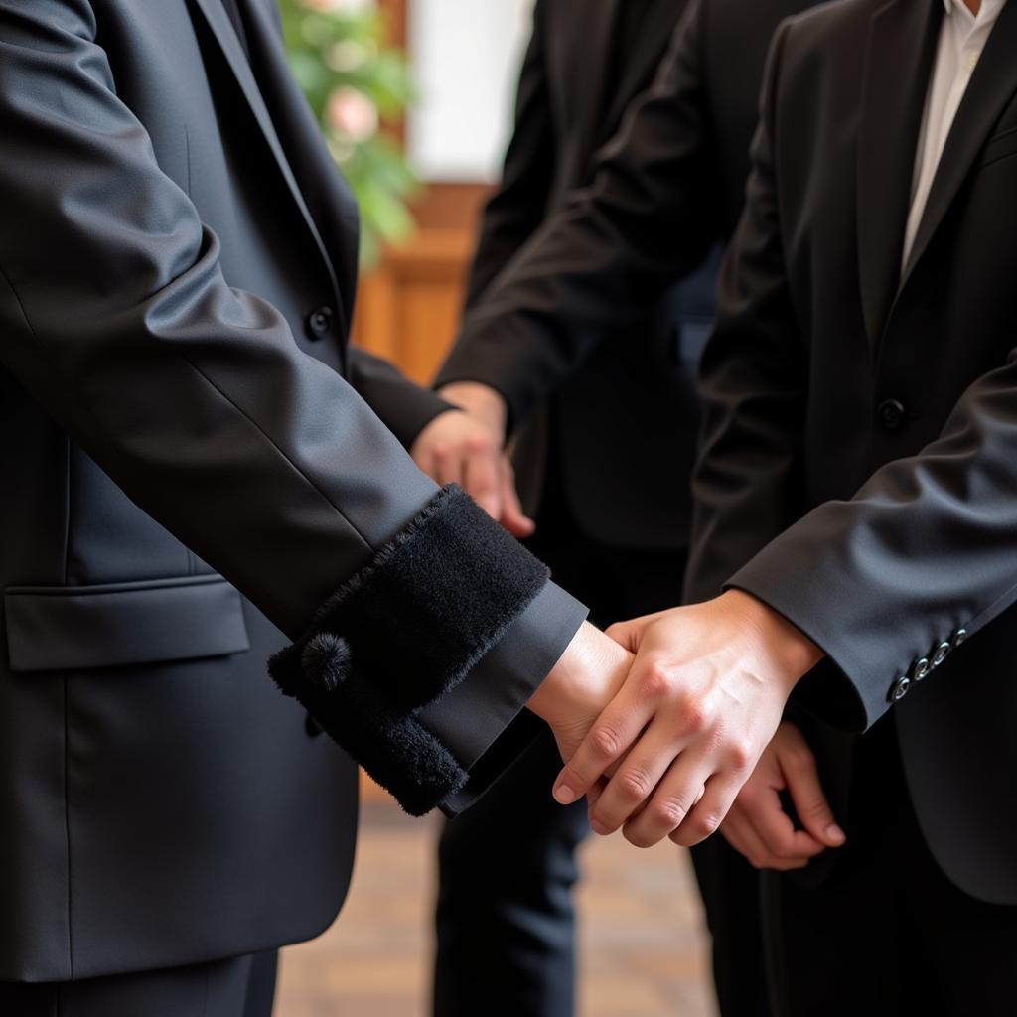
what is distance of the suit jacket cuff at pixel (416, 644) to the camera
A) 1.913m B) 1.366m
B
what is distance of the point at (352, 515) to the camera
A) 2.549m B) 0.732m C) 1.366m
C
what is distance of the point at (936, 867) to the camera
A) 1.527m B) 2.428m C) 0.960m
A
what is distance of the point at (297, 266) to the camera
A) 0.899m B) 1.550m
B
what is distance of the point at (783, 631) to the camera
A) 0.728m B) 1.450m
B
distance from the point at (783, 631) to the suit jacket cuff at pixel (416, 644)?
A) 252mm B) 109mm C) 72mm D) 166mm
A
